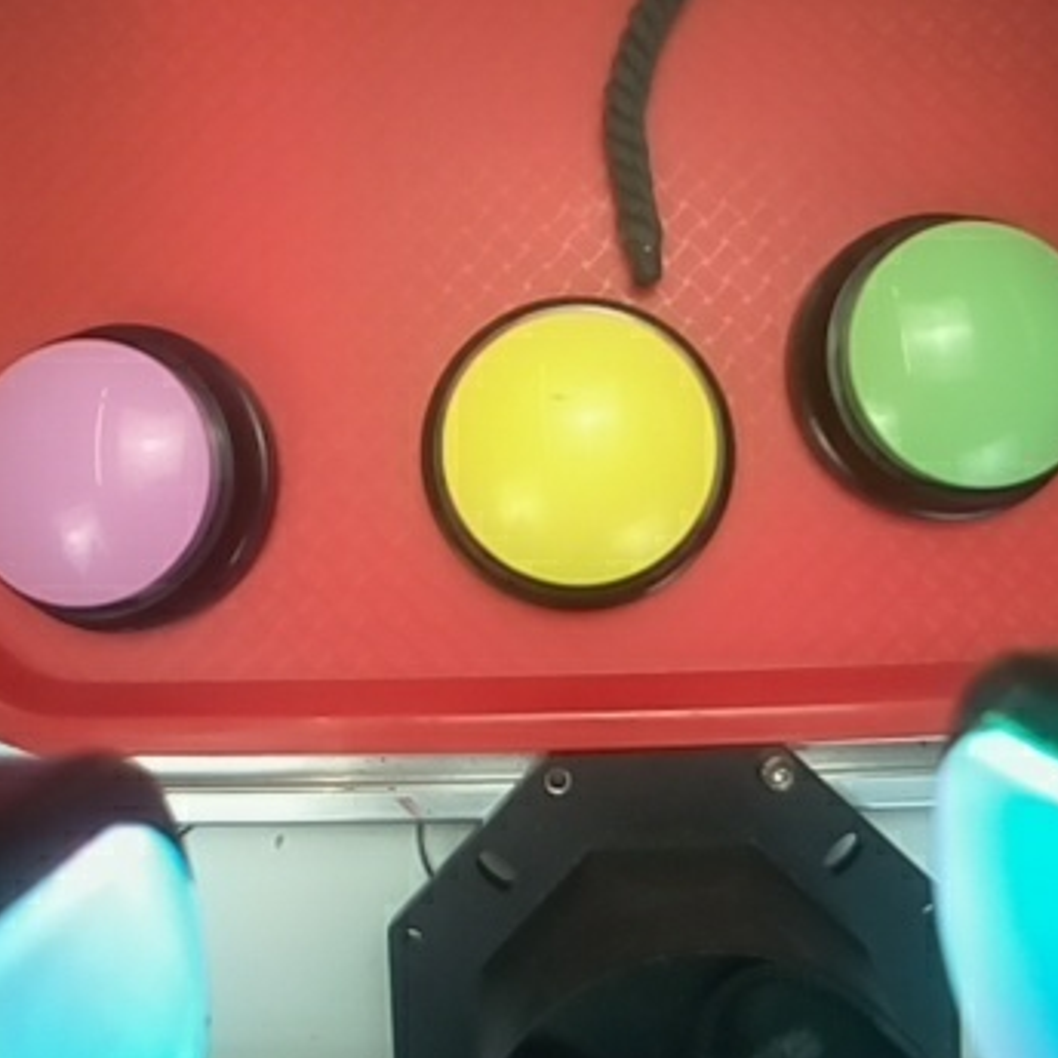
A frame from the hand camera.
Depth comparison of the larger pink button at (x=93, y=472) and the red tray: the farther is the red tray.
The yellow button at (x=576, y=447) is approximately 3 inches in width.
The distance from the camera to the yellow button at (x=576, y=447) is 10 inches.
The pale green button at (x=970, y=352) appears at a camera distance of 10 inches.
